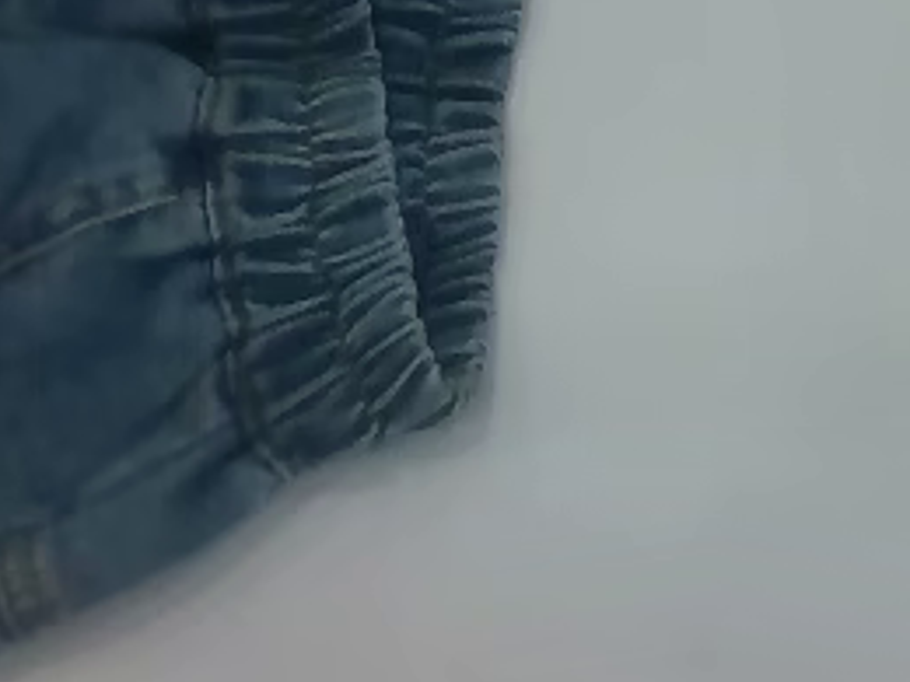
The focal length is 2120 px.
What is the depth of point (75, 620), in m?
0.434
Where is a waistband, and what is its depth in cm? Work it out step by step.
Pixel: (386, 64)
Edges: (213, 32), (506, 78)
Size in pixels = sqrt((506 - 213)^2 + (78 - 32)^2) = 297 px
Actual size: about 7.2 cm
Distance from the camera = focal length * actual size / size in pixels = 2120 * 7.2 / 297 = 51.4 cm
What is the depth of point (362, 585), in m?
0.435
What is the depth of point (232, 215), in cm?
47.4
